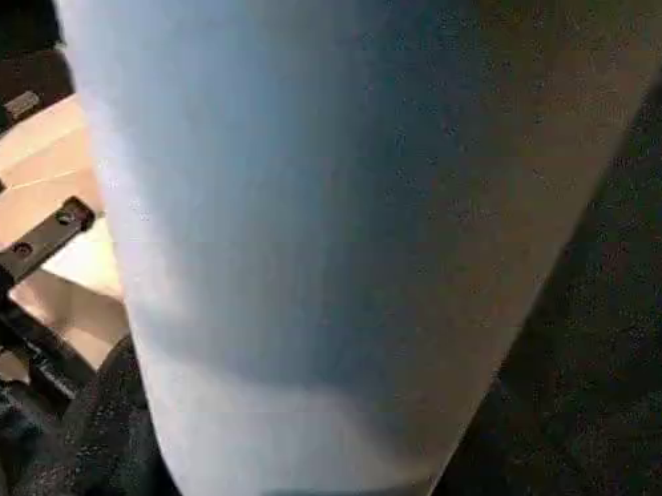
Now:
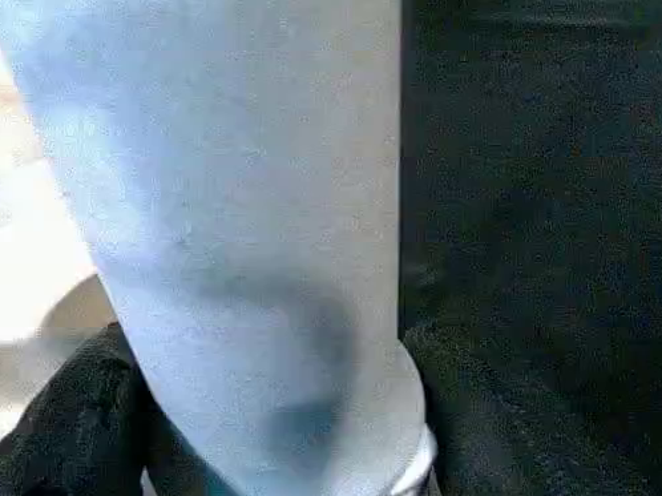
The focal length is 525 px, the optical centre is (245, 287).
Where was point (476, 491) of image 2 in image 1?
on the gripper
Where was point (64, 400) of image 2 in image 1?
on the gripper
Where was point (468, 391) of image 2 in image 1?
on the gripper
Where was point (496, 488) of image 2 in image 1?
on the gripper
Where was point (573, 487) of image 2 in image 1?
on the gripper
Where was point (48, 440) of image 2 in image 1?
on the gripper
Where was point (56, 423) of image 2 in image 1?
on the gripper
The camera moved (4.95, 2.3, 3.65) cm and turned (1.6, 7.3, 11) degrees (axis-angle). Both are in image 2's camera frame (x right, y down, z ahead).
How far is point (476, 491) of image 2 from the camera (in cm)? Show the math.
Same point in image 1: it moves with the camera, so can't triangulate
Depth by eye ~ 7.5 cm
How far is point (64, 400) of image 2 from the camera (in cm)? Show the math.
Same point in image 1: it moves with the camera, so can't triangulate
Depth by eye ~ 7.3 cm
